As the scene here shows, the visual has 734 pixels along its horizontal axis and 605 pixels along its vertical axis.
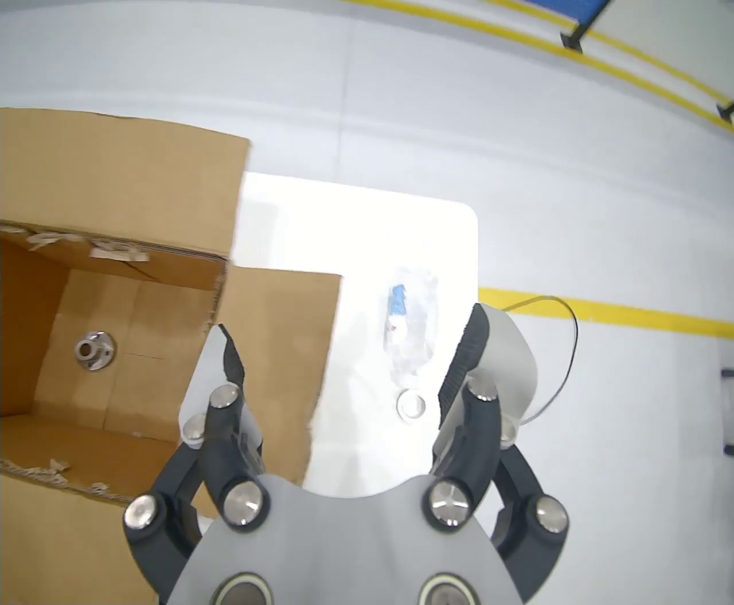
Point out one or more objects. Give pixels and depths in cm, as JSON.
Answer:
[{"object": "blue label", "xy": [398, 300], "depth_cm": 41.7}]

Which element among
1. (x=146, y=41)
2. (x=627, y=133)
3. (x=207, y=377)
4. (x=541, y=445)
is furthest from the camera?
(x=627, y=133)

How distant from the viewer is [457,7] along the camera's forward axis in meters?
1.491

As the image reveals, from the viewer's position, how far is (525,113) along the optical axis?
138.5 centimetres

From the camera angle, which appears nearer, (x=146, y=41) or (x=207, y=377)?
(x=207, y=377)

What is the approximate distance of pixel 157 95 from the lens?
3.664 ft

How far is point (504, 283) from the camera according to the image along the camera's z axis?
111.5 cm

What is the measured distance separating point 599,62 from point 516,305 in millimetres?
1844

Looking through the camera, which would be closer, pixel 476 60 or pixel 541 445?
pixel 541 445

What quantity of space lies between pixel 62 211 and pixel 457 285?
509 millimetres

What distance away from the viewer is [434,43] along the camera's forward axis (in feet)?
4.641

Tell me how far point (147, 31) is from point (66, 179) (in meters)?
1.743

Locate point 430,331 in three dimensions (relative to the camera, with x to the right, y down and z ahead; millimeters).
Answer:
(111, 47, 433)

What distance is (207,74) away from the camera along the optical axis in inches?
46.88

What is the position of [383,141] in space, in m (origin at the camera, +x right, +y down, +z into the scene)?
(0.108, -0.717, 1.208)

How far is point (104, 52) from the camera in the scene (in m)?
1.157

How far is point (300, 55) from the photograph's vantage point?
128.0 centimetres

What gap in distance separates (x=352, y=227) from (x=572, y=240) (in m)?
1.256
